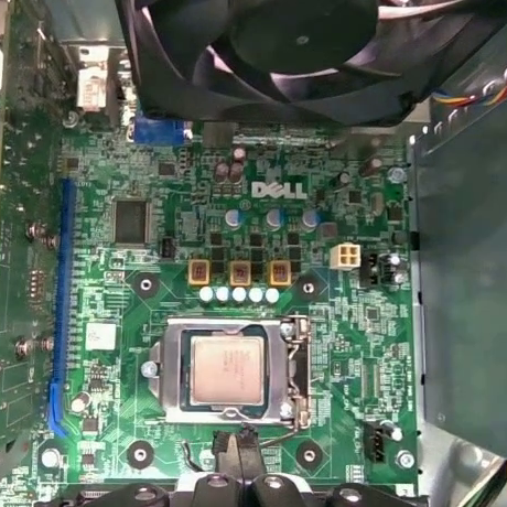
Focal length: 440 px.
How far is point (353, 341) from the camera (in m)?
0.201
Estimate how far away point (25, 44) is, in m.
0.149
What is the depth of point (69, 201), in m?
0.194
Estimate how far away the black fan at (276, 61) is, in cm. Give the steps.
Physical size: about 9.4 cm
Edges: (132, 61), (463, 61)
Apparent size = 463 - 132 = 331 px
Distance = focal length * physical size / apparent size = 440 * 9.4 / 331 = 12.5 cm
